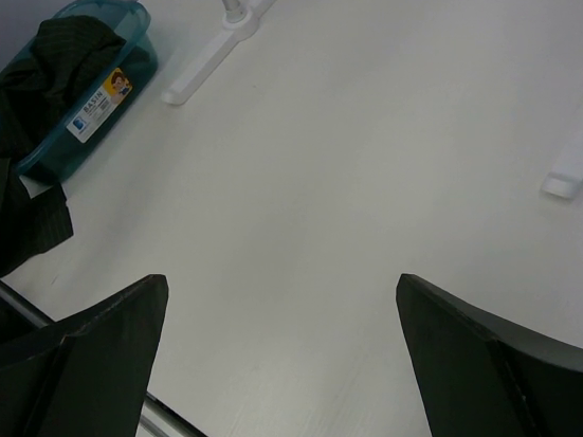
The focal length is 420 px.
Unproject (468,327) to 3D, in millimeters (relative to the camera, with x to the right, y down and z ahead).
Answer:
(40, 25, 93)

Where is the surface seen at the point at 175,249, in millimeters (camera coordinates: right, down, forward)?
(-150, 40, 531)

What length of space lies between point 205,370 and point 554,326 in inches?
13.50

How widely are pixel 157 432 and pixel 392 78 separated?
0.508 meters

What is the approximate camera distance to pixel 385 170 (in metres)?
0.489

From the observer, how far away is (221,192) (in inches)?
21.66

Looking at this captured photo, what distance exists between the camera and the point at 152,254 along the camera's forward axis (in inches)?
21.22

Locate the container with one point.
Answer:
(133, 33)

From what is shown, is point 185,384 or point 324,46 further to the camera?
point 324,46

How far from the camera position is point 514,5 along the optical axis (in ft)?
1.780

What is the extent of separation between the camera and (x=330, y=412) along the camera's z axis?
0.388 meters

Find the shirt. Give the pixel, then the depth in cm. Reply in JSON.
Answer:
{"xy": [59, 55], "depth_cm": 63.5}

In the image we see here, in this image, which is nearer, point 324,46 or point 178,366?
point 178,366

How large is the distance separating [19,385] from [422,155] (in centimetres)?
47.2

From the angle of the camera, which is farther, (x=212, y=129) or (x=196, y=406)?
(x=212, y=129)

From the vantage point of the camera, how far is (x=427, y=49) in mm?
554

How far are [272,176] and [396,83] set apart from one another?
0.663 feet

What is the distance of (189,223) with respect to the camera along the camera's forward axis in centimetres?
54.3

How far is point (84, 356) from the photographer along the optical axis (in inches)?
3.47
